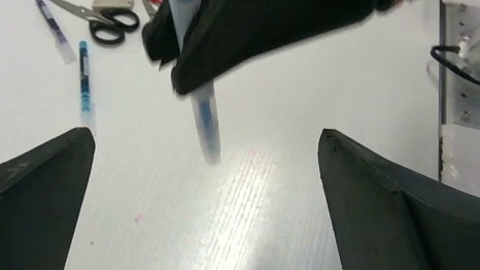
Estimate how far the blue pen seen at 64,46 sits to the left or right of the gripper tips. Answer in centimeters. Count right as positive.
-19.0
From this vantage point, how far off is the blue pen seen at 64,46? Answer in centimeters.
50.7
